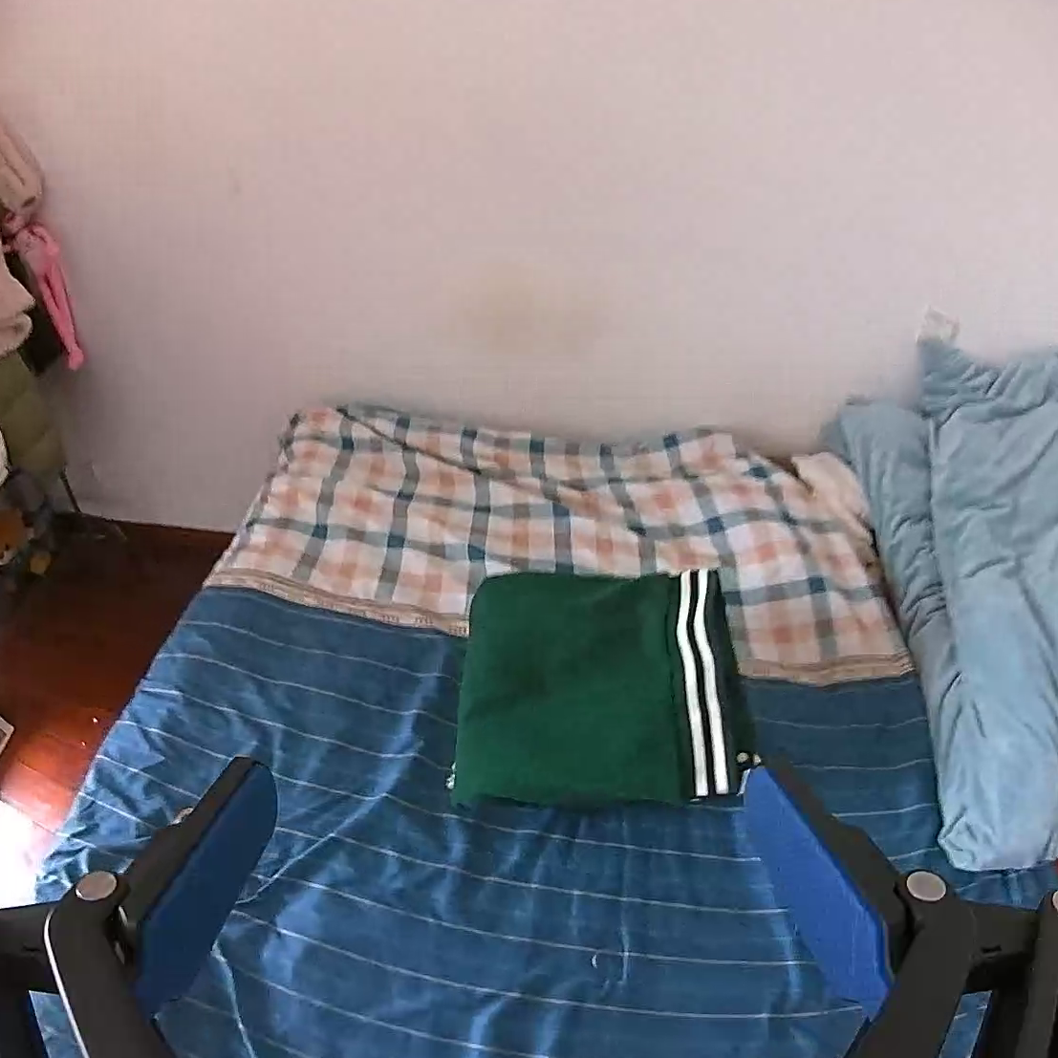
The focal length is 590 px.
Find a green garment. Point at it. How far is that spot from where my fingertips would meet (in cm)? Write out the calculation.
Where the fingertips would meet: pixel (505, 742), depth ≈ 13.1 cm
Green garment: pixel (595, 685), depth ≈ 57.0 cm
Forward = object depth − fingertip depth = 57.0 − 13.1 = 43.9 cm
Right of the fingertips ≈ 8.9 cm
Down from the fingertips ≈ 6.0 cm
Total distance = √(forward² + right² + down²) = √(43.9² + 8.9² + 6.0²) = 45.2 cm
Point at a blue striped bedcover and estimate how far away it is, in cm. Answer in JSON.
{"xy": [595, 996], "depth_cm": 45.7}
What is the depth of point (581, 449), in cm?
103.8
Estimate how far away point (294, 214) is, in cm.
85.3
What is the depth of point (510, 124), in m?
0.71
